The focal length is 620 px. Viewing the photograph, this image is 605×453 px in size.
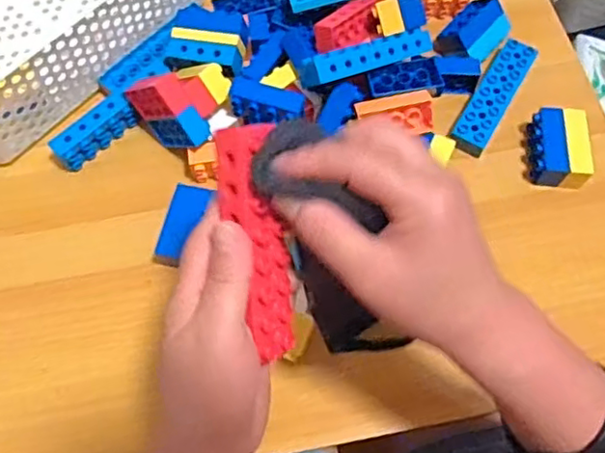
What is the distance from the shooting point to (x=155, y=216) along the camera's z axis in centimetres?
52.0

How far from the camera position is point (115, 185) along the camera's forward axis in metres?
0.548

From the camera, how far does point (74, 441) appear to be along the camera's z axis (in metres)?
0.478

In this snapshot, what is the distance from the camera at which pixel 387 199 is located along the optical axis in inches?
11.45

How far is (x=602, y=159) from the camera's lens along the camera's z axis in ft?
1.820

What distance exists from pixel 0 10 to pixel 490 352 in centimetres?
59.1

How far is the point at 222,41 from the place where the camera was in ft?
1.787

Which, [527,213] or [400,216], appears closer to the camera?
[400,216]

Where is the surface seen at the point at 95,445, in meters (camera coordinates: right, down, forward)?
(-0.156, 0.162, 0.478)

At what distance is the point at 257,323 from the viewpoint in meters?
0.327

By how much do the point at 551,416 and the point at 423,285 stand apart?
96 millimetres

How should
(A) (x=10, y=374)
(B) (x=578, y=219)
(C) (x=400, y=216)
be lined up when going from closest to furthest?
(C) (x=400, y=216) → (A) (x=10, y=374) → (B) (x=578, y=219)

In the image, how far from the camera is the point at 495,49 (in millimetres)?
597

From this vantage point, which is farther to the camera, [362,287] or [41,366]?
[41,366]

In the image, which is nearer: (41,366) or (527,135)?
(41,366)

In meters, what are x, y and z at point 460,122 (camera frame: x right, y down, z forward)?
(0.145, -0.097, 0.560)

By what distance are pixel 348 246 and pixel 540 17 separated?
482mm

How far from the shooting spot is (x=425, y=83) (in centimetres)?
54.0

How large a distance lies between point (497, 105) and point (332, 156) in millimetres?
323

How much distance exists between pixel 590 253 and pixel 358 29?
0.285m

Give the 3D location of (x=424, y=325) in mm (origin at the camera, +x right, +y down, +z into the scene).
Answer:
(60, 47, 312)

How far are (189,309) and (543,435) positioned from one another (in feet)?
0.618

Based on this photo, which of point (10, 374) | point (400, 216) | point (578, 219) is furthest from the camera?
point (578, 219)
